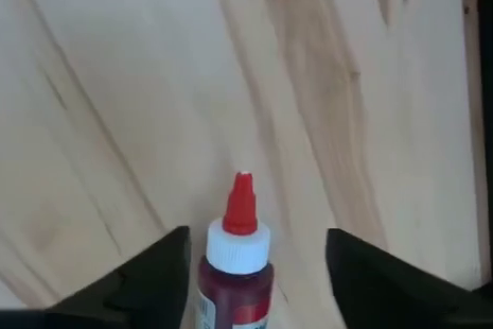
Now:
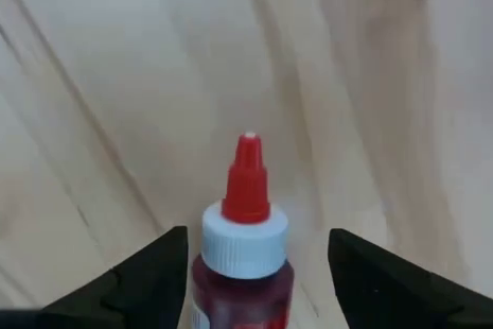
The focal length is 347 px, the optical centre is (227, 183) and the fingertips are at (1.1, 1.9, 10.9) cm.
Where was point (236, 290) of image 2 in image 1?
[235, 282]
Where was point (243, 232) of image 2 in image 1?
[239, 241]
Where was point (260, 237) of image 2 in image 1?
[251, 244]
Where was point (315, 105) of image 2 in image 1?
[286, 145]
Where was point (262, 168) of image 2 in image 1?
[252, 195]
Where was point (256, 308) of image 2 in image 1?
[248, 294]
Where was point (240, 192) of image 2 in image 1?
[237, 212]
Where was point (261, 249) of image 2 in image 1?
[252, 252]
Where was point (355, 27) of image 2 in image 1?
[313, 92]
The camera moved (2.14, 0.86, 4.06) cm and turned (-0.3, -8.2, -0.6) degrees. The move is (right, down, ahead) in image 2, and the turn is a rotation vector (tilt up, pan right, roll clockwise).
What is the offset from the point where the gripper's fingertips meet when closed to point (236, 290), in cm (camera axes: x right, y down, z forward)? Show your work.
In image 1: (235, 282)
Lens distortion: small
With the camera's turn undone = (235, 282) rotated by (0.3, 8.2, 0.6) degrees = (284, 282)
Disparity in x = 284 - 236 = 48 px
Pixels from centre = 284 - 227 = 57 px
Depth = (focal length * move right - pixels from centre * move ahead) / disparity = (347 * 2.14 - 57 * 4.06) / 48 = (742.58 - 231.42) / 48 = 511.16 / 48 = 10.6 cm
Right of the camera = (x - centre x) * depth / focal length = (236 - 227) * 10.6 / 347 = 0.3 cm
Down from the camera = (y - centre y) * depth / focal length = (290 - 183) * 10.6 / 347 = 3.3 cm
From the fingertips = (right, down, depth) - fingertips = (0.3, 3.3, 10.6) - (1.1, 1.9, 10.9) = (-0.8, 1.4, -0.3) cm
Between the fingers? maybe
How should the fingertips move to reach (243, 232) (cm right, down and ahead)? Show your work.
In image 1: (239, 241)
Lens distortion: small
With the camera's turn undone = (239, 241) rotated by (0.3, 8.2, 0.6) degrees = (289, 240)
Disparity in x = 289 - 243 = 46 px
Pixels from centre = 289 - 227 = 62 px
Depth = (focal length * move right - pixels from centre * move ahead) / disparity = (347 * 2.14 - 62 * 4.06) / 46 = (742.58 - 251.72) / 46 = 490.86 / 46 = 10.7 cm
Right of the camera = (x - centre x) * depth / focal length = (243 - 227) * 10.7 / 347 = 0.5 cm
Down from the camera = (y - centre y) * depth / focal length = (232 - 183) * 10.7 / 347 = 1.5 cm
From the fingertips = (right, down, depth) - fingertips = (0.5, 1.5, 10.7) - (1.1, 1.9, 10.9) = (-0.6, -0.4, -0.2) cm
Between the fingers? yes
